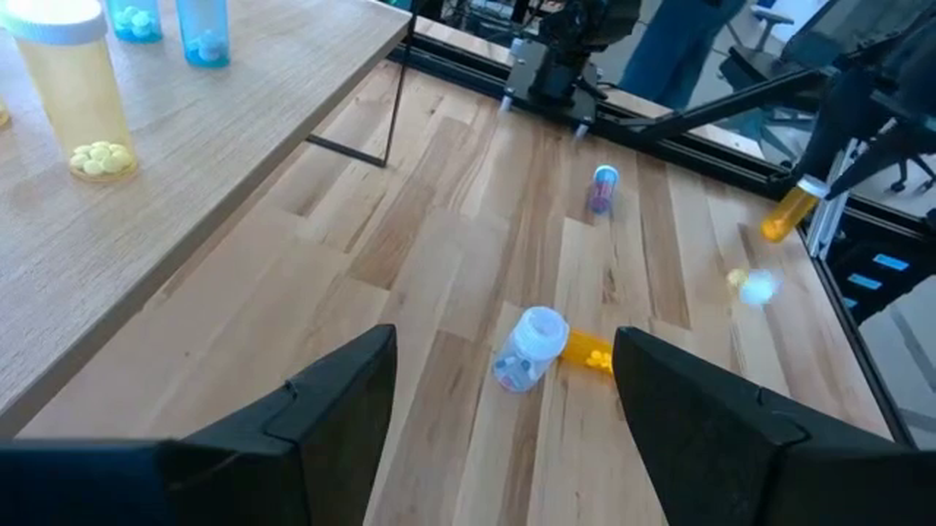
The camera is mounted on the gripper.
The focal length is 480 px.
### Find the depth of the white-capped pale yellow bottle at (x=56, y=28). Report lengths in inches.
5.7 inches.

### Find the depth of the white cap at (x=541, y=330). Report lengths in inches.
12.2 inches.

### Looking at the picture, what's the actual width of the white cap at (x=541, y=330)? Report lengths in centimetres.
3.5 centimetres.

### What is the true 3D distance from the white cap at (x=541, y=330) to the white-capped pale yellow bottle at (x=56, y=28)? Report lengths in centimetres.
26.6 centimetres.

